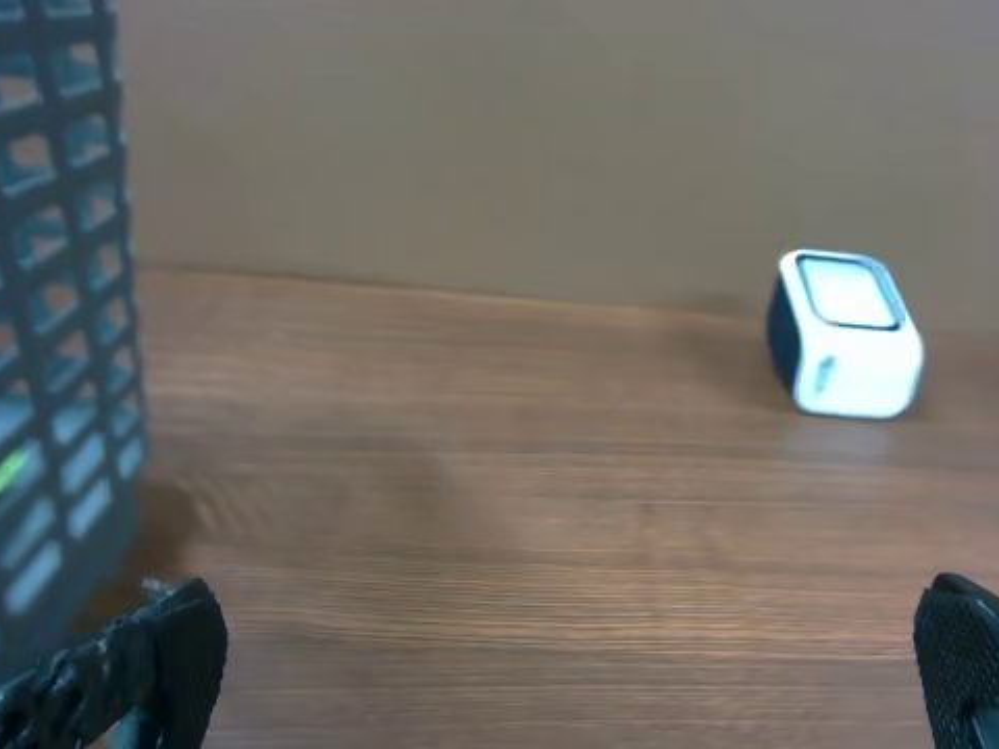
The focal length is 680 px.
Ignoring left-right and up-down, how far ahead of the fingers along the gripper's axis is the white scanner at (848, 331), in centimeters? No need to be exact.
38
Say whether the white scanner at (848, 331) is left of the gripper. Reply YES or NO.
NO.
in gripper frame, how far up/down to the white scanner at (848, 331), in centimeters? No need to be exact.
11 down
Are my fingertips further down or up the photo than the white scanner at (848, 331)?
Down.
